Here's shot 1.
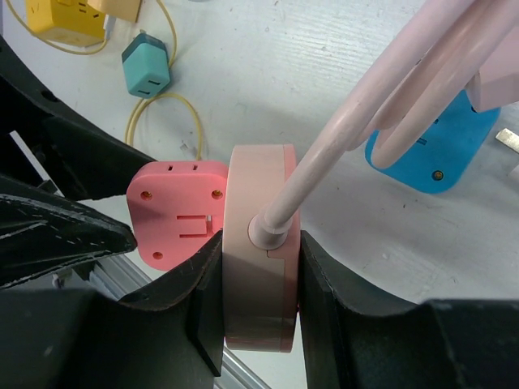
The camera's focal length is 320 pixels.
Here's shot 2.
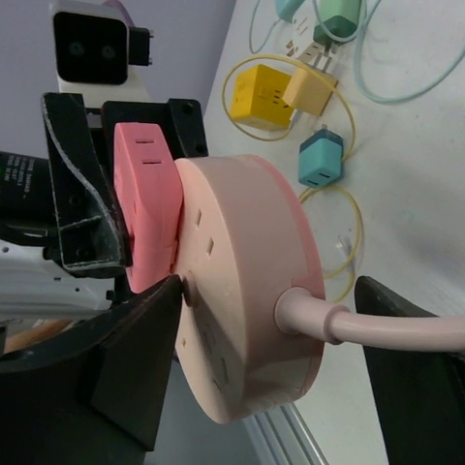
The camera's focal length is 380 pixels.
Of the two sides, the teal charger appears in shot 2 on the right.
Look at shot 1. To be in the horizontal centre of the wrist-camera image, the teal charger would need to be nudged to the right.
